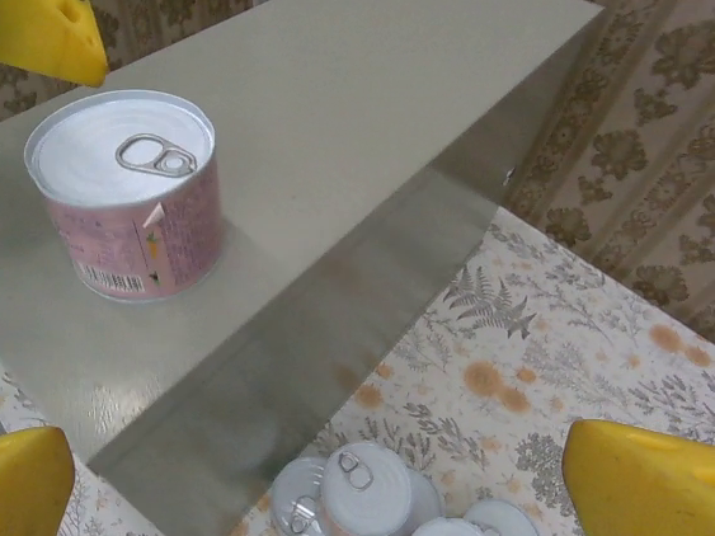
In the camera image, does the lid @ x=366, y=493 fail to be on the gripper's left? yes
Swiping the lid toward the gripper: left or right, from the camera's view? left
